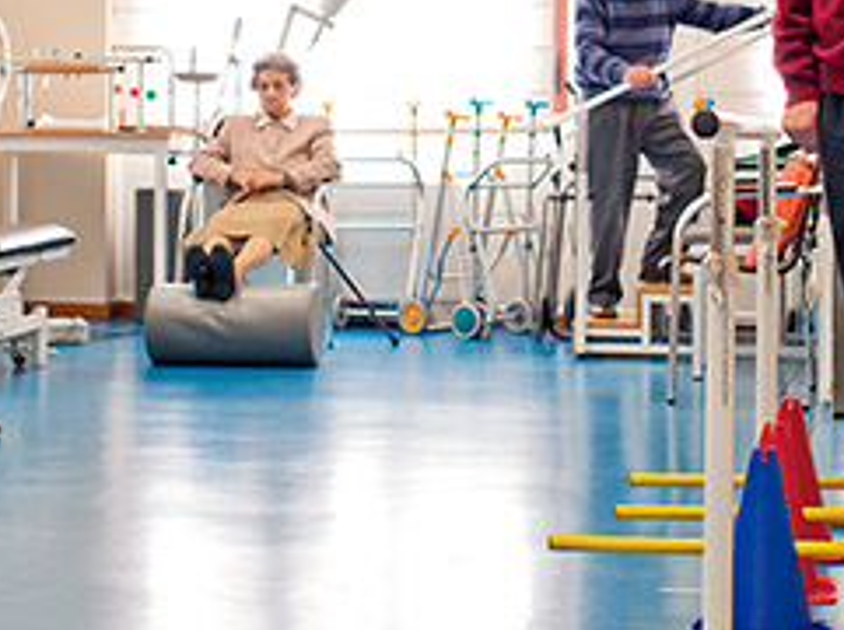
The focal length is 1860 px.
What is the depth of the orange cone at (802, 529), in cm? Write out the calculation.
Opposite edges: (769, 422), (825, 605)
Real size ≈ 32.2 cm
Apparent size = √((825 - 769)² + (605 - 422)²) = 191 px
Distance = focal length × real size / apparent size = 1860 × 32.2 / 191 = 313.6 cm
